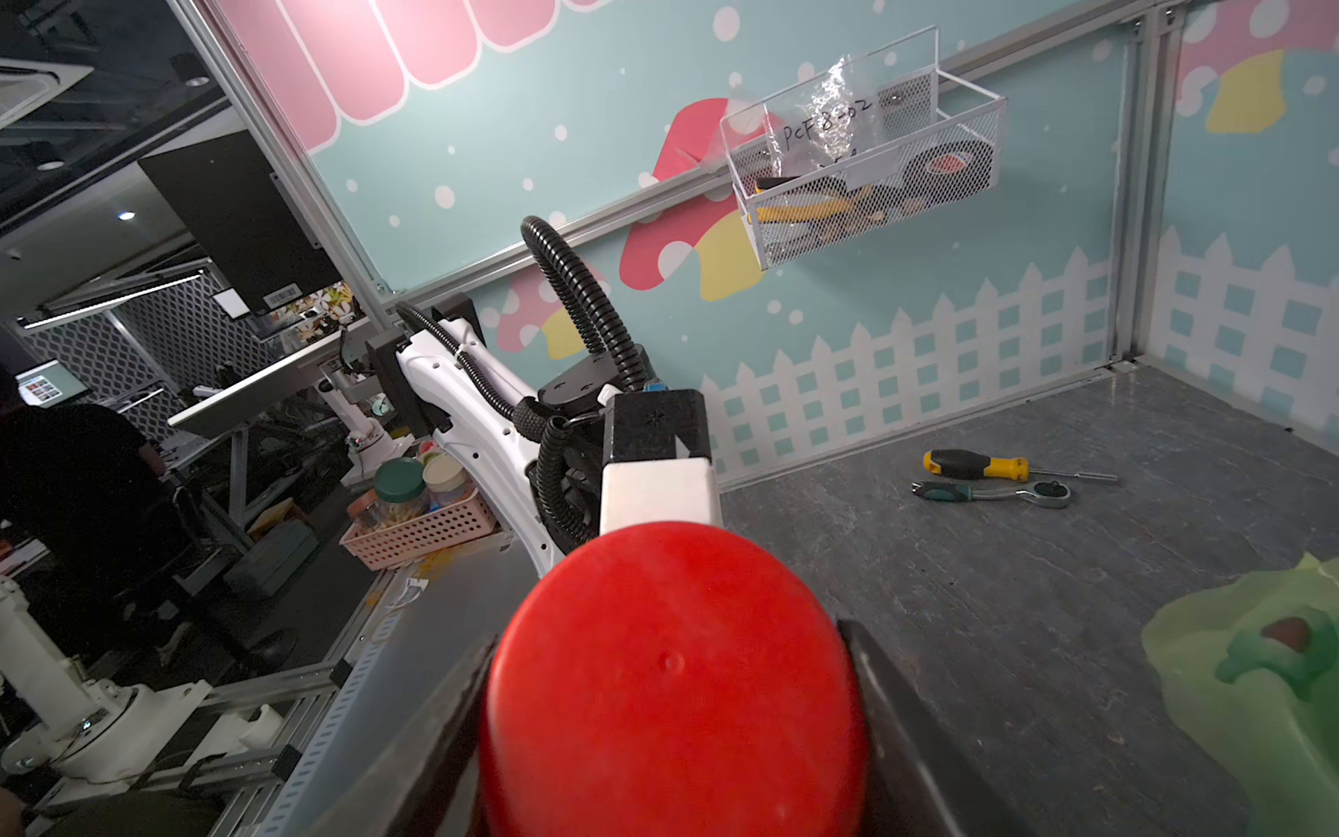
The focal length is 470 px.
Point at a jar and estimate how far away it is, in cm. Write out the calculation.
Location: (402, 492)
Edge pixels: (394, 459), (406, 522)
Span in the image = √((406 − 394)² + (522 − 459)²) = 64 px
True span ≈ 11.2 cm
Distance from the camera = focal length × true span ÷ span in the image = 470 × 11.2 ÷ 64 = 82.2 cm
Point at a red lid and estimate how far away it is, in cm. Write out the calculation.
Location: (676, 716)
Edge pixels: (491, 679), (854, 679)
Span in the image = 854 − 491 = 363 px
True span ≈ 6.2 cm
Distance from the camera = focal length × true span ÷ span in the image = 470 × 6.2 ÷ 363 = 8.0 cm
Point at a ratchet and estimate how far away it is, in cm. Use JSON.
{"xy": [1048, 495], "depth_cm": 52.0}
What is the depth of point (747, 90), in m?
0.576
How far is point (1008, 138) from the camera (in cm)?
59.6
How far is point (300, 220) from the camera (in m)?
0.740
